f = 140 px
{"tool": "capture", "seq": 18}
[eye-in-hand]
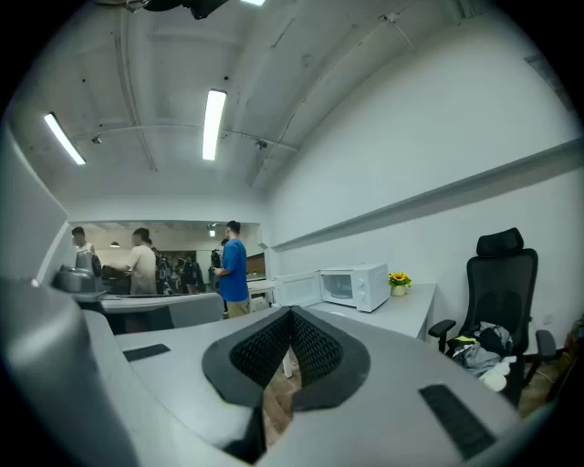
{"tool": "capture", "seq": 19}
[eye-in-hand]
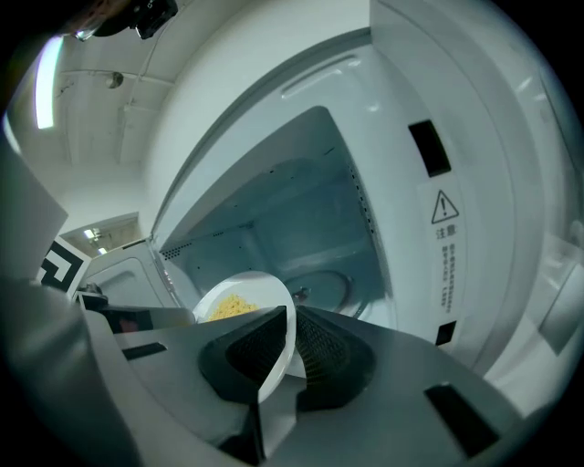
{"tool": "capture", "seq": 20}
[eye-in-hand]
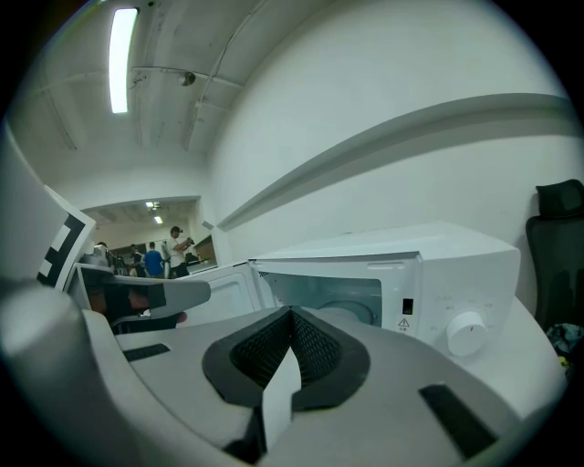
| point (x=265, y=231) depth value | 1.54 metres |
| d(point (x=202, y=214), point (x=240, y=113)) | 1.86 metres |
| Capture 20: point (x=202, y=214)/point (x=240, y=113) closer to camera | Point (x=240, y=113) |
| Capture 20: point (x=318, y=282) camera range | 0.52 metres |
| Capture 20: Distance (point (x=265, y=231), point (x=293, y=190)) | 0.60 metres |
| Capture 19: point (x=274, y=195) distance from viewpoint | 0.27 metres |
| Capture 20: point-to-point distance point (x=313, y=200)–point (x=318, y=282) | 0.70 metres |
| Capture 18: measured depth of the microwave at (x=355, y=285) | 0.76 metres |
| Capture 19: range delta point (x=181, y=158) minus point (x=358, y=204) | -0.20 metres |
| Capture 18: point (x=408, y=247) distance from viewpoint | 1.06 metres |
